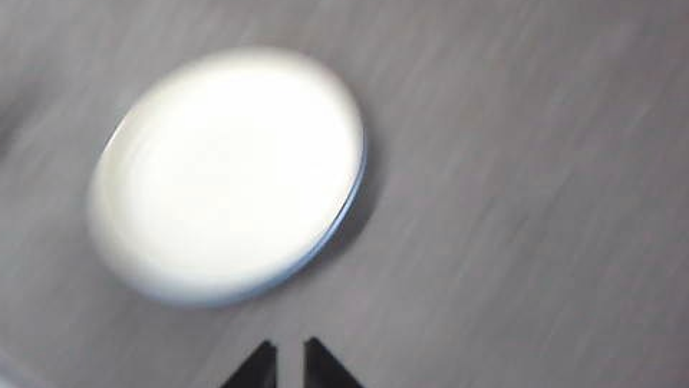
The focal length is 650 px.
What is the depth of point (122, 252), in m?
0.491
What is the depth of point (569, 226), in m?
0.434
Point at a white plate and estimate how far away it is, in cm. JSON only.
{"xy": [226, 173], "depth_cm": 51.4}
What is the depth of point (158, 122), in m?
0.550
